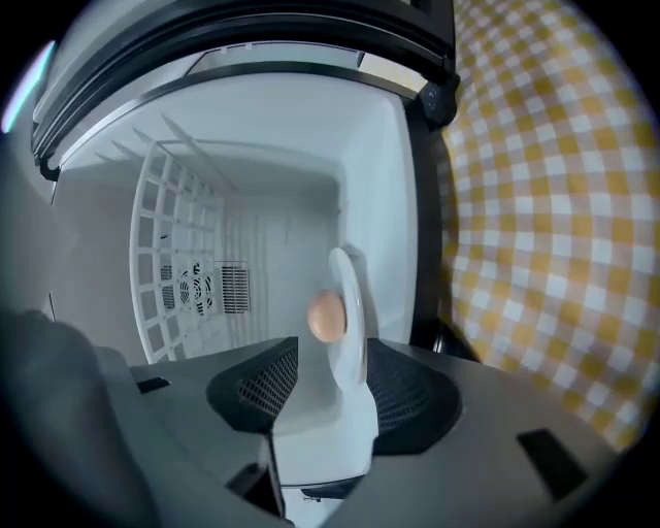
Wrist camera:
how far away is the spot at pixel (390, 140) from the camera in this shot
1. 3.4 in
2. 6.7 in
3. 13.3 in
1.

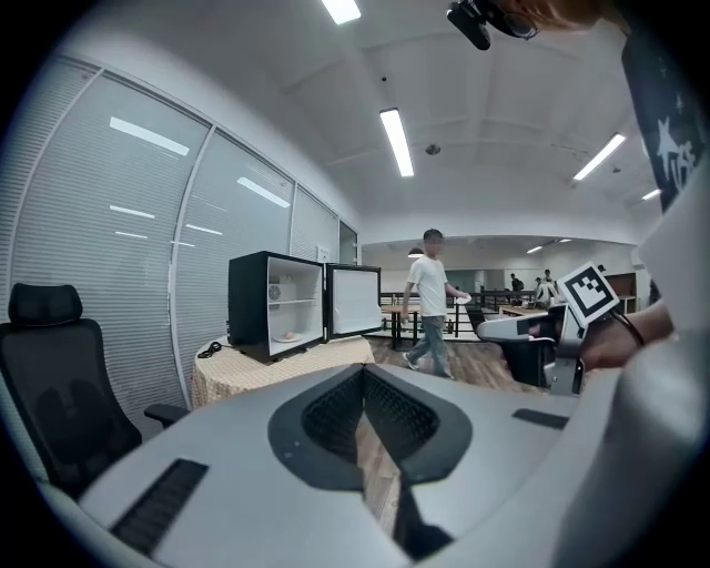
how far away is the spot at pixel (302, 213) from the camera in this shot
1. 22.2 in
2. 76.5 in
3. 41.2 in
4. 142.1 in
2.

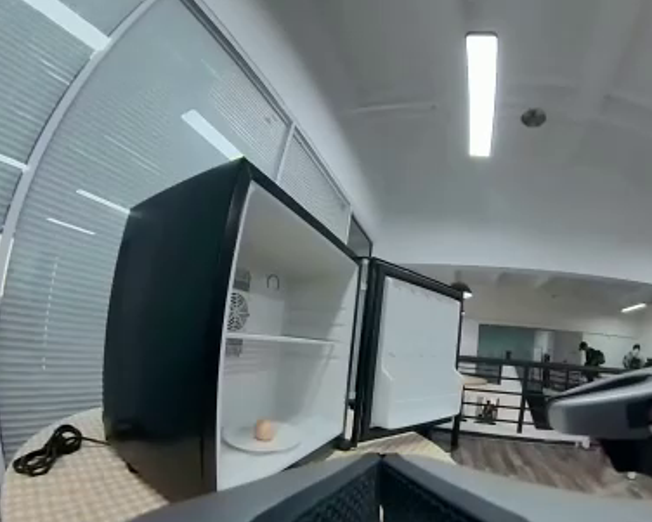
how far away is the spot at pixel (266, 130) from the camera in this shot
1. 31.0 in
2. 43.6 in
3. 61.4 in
3.

